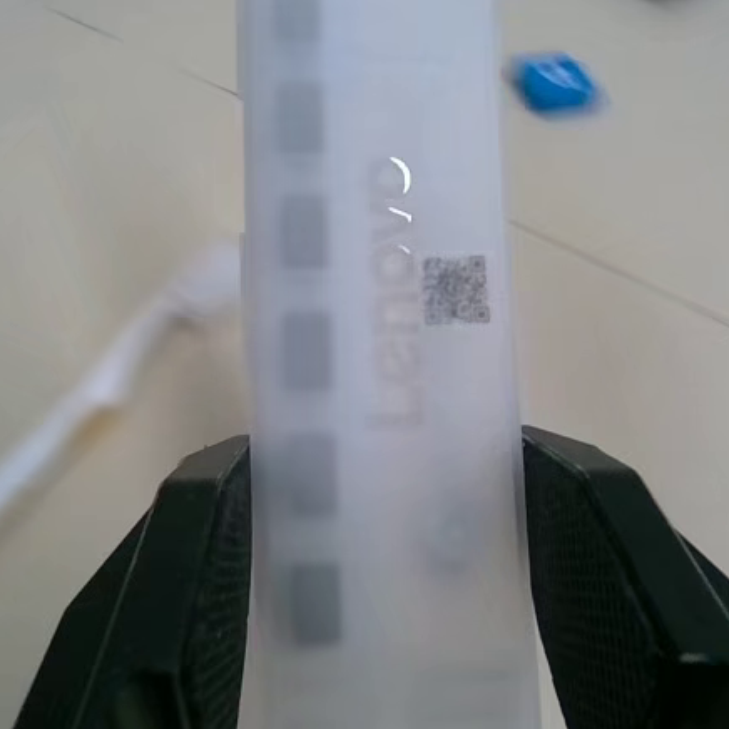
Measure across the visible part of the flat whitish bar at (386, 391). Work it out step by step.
True size ≈ 3.6 cm
Endpoints: (253, 399), (513, 385)
Size in pixels = √((513 - 253)² + (399 - 385)²) = 260 px
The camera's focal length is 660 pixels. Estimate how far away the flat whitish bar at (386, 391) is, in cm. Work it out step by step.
Distance = focal length · true size / size in pixels = 660 · 3.6 / 260 = 9.1 cm
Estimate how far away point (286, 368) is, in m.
0.092
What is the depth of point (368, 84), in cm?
9.6
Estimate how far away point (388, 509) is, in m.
0.089
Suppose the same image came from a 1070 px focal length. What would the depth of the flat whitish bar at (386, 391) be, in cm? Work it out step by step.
Distance = focal length · true size / size in pixels = 1070 · 3.6 / 260 = 14.8 cm
